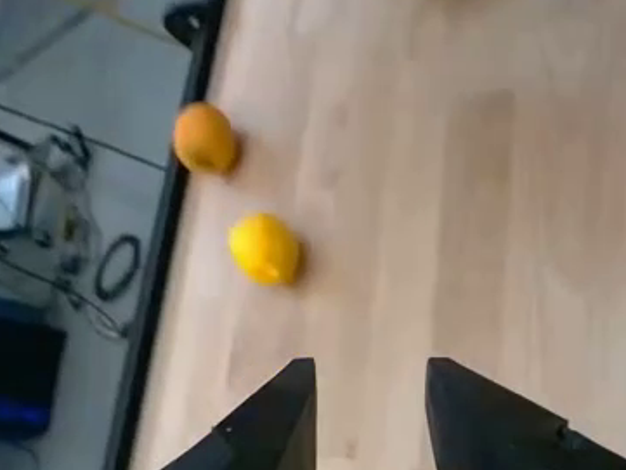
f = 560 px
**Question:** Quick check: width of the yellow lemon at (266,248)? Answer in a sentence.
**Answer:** It measures about 5.3 cm.

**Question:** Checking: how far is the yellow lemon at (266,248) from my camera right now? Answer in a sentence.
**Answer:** It's 42.5 cm away.

